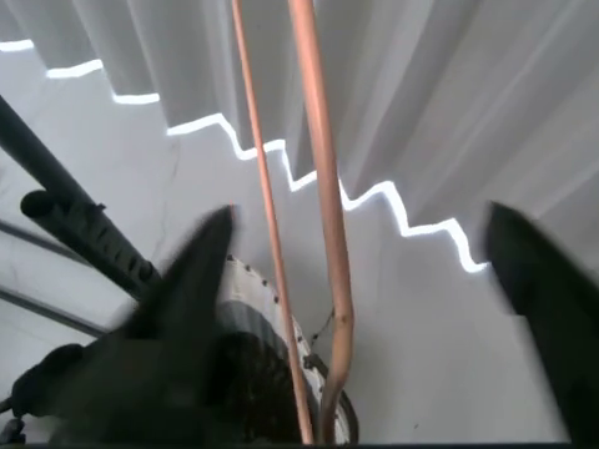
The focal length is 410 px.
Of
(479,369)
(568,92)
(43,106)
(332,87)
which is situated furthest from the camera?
(43,106)

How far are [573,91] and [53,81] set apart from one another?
1.363 meters

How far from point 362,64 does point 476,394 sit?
875mm

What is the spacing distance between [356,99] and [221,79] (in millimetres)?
385

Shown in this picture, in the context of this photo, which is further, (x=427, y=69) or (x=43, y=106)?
(x=43, y=106)

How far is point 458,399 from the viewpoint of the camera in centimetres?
101.8

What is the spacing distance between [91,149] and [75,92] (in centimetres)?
20.5

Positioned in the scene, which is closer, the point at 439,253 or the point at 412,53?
the point at 412,53

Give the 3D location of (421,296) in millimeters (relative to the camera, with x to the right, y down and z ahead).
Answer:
(340, 201, 1105)

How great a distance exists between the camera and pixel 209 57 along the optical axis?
1021 millimetres

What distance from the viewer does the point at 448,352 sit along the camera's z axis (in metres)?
1.062

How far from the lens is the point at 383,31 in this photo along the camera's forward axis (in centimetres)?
71.0

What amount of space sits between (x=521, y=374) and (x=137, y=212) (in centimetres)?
114.7

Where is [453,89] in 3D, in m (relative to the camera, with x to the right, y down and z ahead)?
(0.300, -0.265, 0.762)

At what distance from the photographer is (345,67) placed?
815mm

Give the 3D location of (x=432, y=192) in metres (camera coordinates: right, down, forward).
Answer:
(0.356, -0.086, 1.057)

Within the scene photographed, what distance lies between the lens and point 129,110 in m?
1.238

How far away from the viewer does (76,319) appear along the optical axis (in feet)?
3.281

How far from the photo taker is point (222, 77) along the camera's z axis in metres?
1.045

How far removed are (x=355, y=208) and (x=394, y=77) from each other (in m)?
0.473

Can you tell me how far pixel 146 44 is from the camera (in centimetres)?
100.7

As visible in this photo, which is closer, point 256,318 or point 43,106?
point 256,318

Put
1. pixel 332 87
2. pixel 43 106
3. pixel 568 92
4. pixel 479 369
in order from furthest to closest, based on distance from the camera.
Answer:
pixel 43 106, pixel 479 369, pixel 332 87, pixel 568 92
